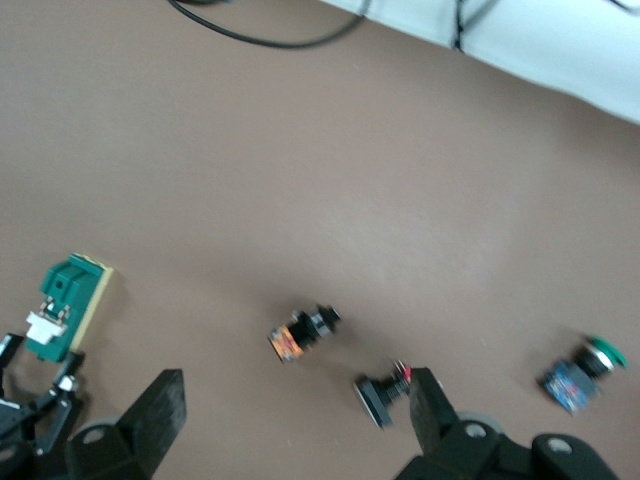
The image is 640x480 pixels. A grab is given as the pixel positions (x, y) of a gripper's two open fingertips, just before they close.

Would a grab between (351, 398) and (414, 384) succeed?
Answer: Yes

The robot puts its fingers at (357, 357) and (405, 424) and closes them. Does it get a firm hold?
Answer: Yes

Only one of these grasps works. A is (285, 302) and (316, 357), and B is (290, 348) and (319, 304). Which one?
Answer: A

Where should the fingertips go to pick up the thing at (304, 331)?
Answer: [[290, 304], [319, 349]]

